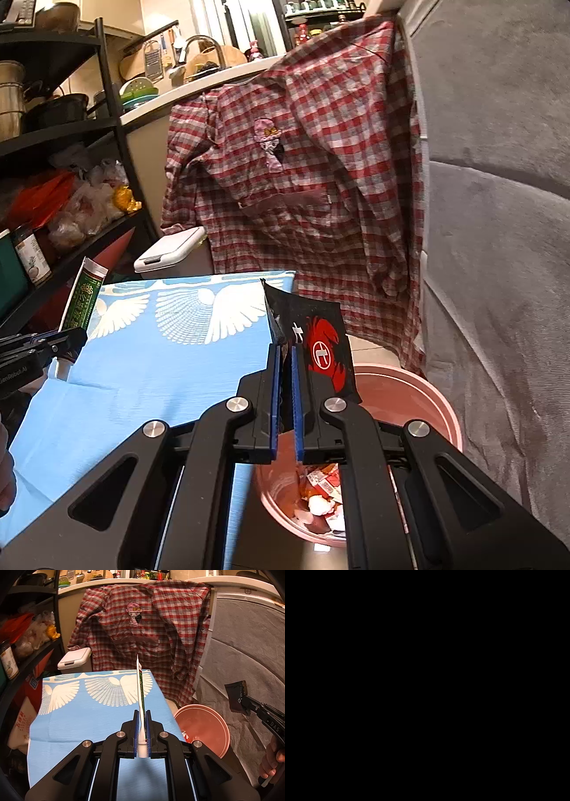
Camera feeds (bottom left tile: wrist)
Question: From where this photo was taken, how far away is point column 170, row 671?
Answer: 68.5 cm

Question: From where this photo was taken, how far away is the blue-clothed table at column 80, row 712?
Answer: 29.6 cm

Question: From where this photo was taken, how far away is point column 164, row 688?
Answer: 77.3 cm

